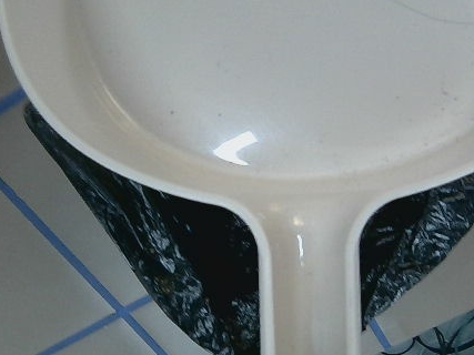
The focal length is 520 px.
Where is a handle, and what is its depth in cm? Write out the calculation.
Pixel: (310, 288)
Endpoints: (260, 353), (358, 351)
Apparent size = √((358 − 260)² + (353 − 351)²) = 98 px
Physical size ≈ 2.8 cm
Depth = focal length × physical size / apparent size = 520 × 2.8 / 98 = 14.9 cm
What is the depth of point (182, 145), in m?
0.212
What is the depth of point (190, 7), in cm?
21.3
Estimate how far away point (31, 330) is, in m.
0.559
